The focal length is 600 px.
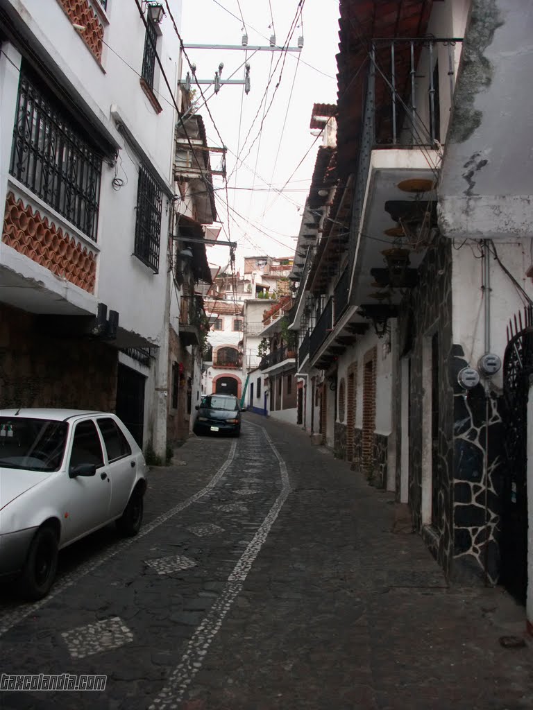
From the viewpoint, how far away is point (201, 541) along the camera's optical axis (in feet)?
22.9

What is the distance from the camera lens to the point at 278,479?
41.9 ft

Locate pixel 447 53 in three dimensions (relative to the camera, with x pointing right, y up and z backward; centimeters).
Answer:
(194, 324, -639)

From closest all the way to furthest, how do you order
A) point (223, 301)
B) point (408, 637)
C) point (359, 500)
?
point (408, 637), point (359, 500), point (223, 301)

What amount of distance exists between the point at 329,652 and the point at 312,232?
65.5 feet

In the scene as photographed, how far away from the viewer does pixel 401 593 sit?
5.25m

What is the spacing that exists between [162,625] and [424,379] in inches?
176

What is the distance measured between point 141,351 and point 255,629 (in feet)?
32.6

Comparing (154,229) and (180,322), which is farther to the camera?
(180,322)

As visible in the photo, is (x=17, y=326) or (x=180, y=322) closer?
(x=17, y=326)

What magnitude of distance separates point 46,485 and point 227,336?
55.0 meters

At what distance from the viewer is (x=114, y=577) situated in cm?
544

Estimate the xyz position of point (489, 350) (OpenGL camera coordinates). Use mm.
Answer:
(2039, 41, -5441)

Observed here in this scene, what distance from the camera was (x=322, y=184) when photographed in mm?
17281

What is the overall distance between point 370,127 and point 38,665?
575 centimetres

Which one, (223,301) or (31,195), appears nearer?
(31,195)

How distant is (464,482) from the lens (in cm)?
542

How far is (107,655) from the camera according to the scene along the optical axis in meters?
3.83

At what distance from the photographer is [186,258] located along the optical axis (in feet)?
58.5

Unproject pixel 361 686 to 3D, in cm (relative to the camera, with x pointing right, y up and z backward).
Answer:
(57, -197, -354)

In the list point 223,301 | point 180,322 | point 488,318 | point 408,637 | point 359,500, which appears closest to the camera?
point 408,637

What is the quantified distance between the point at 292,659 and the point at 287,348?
1251 inches

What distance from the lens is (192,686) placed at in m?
3.48
